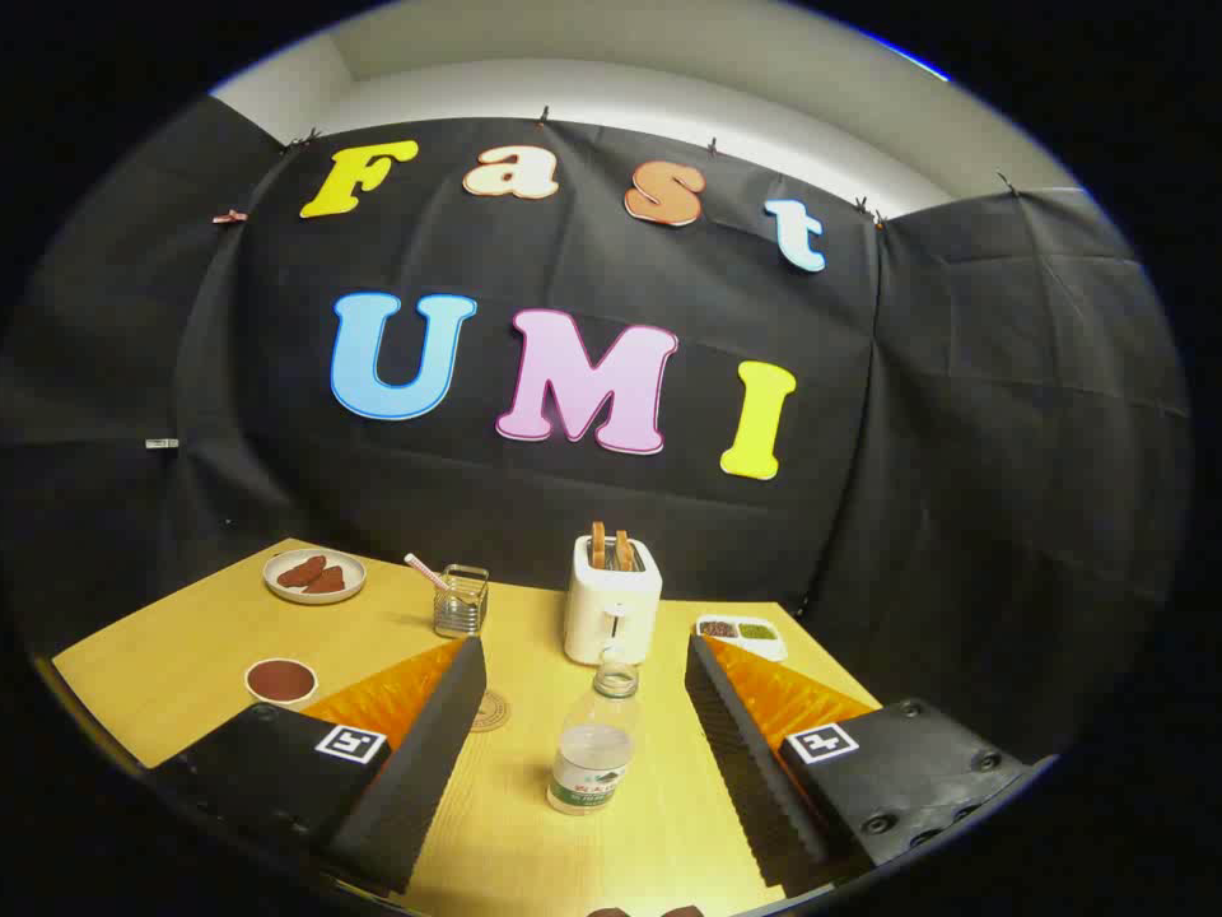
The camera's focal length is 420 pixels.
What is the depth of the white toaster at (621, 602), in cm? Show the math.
Physical span ≈ 11.8 cm
Edge pixels: (566, 596), (656, 607)
Span in pixels = √((656 − 566)² + (607 − 596)²) = 91 px
Distance = focal length × physical span / span in pixels = 420 × 11.8 / 91 = 54.5 cm
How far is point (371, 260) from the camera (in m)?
0.698
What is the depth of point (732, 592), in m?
0.894
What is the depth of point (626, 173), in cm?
73.8
